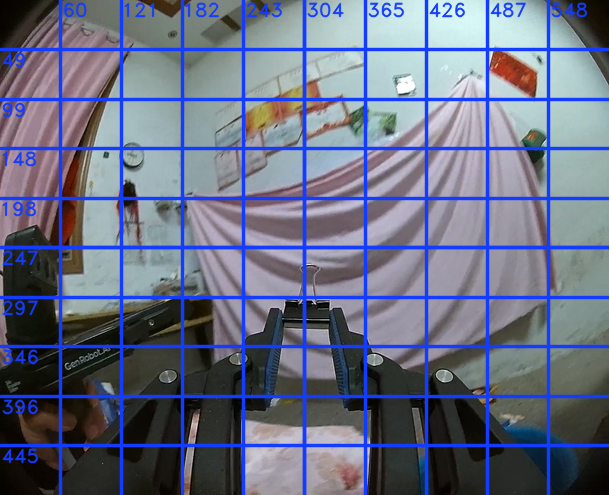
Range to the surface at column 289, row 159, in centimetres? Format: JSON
{"result_cm": 120.4}
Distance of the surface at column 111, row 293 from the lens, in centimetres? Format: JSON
{"result_cm": 101.1}
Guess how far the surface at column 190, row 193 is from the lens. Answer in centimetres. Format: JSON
{"result_cm": 147.5}
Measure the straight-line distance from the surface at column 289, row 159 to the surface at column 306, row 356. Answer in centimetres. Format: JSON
{"result_cm": 102.0}
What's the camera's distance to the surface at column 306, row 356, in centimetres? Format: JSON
{"result_cm": 104.5}
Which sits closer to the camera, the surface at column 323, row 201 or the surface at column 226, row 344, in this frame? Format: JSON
{"result": "surface at column 323, row 201"}
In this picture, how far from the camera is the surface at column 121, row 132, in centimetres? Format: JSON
{"result_cm": 112.5}
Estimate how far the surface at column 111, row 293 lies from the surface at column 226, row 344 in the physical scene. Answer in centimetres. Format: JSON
{"result_cm": 76.2}
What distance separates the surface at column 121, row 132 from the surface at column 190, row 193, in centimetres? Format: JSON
{"result_cm": 75.9}
